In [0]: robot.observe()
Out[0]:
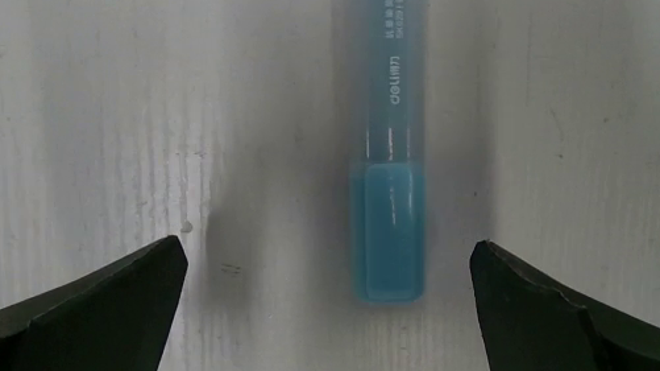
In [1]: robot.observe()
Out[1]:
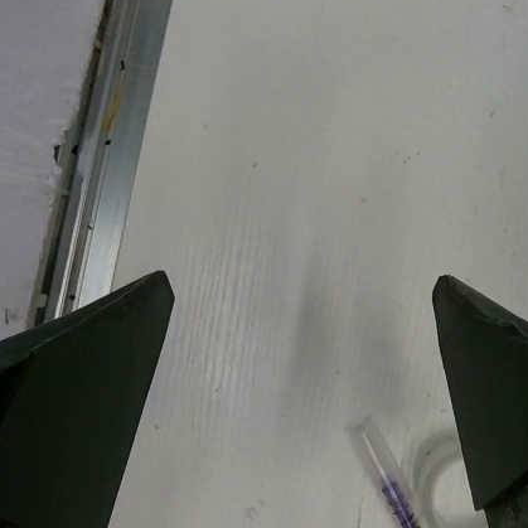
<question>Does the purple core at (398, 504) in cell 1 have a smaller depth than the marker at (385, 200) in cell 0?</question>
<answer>no</answer>
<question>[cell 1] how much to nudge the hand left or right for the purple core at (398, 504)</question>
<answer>right by 46mm</answer>
